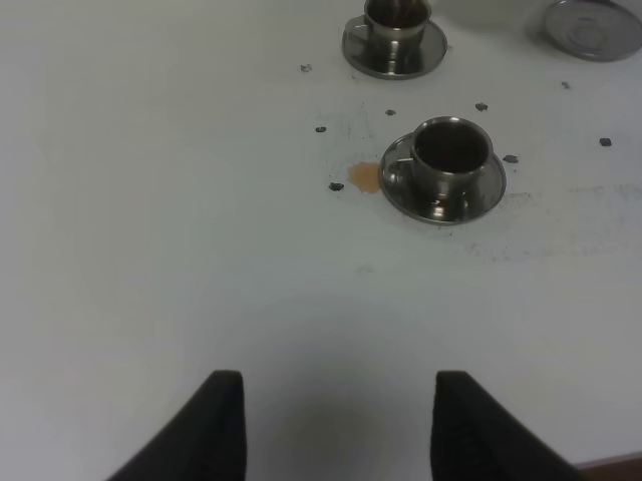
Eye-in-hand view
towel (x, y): Towel not found
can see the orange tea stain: Yes
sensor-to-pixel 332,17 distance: 57.4 cm
